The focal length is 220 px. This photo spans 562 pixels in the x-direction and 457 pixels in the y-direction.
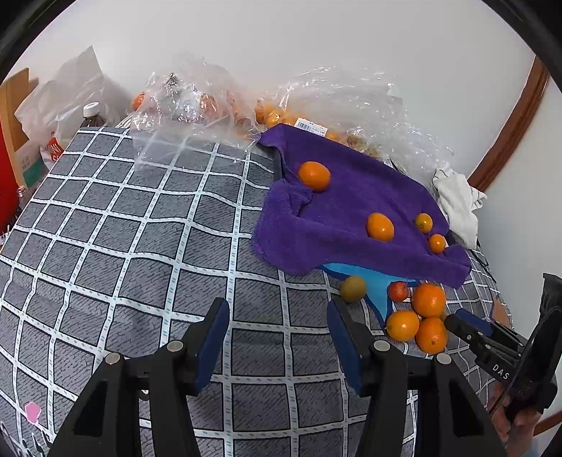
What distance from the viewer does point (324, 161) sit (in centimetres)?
33.6

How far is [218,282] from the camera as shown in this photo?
0.156 metres

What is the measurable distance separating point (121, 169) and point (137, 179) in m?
0.028

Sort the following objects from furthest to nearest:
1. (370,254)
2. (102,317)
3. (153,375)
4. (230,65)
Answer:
(230,65)
(370,254)
(102,317)
(153,375)

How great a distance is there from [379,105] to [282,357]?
0.506 metres

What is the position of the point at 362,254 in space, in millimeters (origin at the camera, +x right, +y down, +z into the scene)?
(80, 25, 205)

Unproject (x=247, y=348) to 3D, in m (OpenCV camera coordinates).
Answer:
(-0.022, 0.080, 0.131)

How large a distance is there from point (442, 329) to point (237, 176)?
277mm

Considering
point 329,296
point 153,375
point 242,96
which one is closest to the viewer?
point 153,375

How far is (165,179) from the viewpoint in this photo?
0.681 ft

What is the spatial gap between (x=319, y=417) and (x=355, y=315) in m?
0.097

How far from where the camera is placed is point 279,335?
0.145 meters

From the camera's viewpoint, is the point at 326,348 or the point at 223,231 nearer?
the point at 326,348

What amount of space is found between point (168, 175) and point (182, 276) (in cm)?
12.2

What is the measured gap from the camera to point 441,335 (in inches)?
6.39

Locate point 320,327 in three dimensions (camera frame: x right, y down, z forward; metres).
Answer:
(0.032, 0.078, 0.161)

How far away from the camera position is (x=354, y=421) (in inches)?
4.29

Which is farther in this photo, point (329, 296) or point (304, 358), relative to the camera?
point (329, 296)

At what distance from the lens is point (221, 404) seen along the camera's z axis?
0.326 ft

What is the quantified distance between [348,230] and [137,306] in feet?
0.728

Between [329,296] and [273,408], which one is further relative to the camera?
[329,296]

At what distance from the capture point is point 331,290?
0.612 feet

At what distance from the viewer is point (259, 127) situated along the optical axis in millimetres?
377
